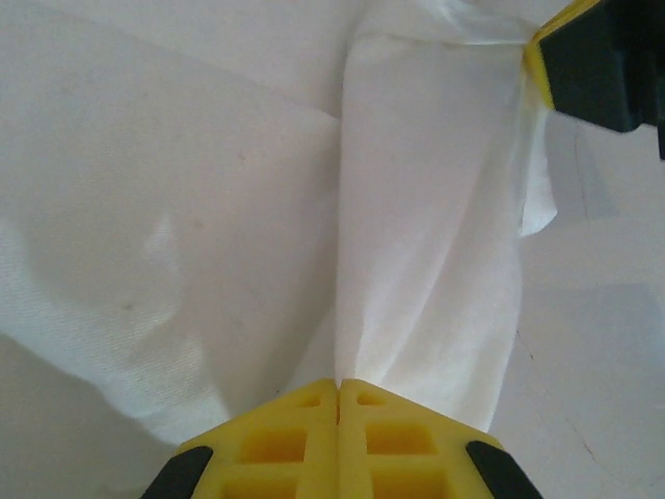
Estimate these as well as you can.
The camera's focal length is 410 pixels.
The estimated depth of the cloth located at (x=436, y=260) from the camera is 0.177 meters.
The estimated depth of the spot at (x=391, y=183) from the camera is 0.170 meters.
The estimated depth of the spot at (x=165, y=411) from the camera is 0.116 meters.
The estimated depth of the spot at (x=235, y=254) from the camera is 0.136 meters.
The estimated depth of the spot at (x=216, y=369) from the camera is 0.127 meters.
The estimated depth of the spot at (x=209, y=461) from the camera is 0.060 meters.
